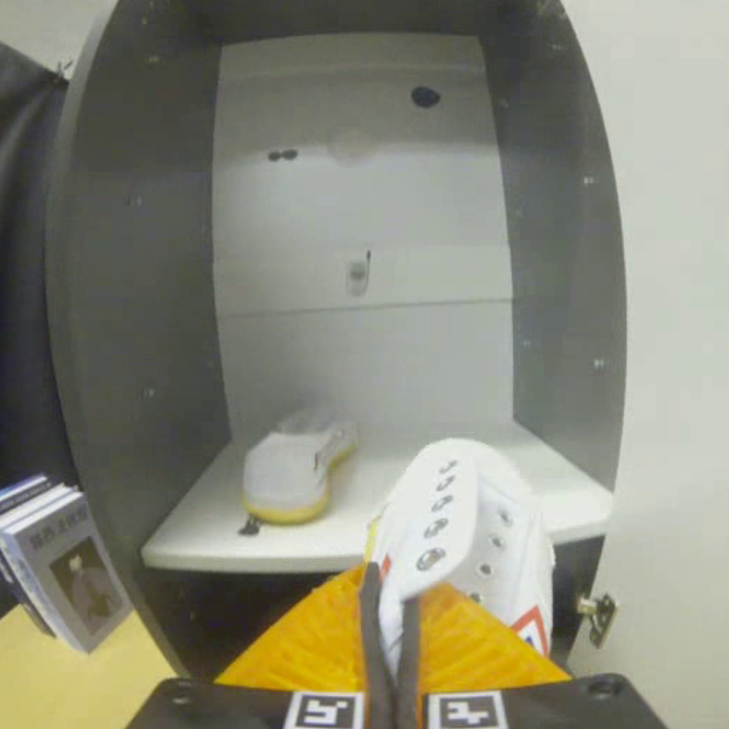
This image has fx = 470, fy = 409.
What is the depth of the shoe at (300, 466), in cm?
33.1
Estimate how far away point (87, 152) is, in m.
0.203
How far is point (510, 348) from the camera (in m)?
0.530
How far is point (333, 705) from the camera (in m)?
0.064
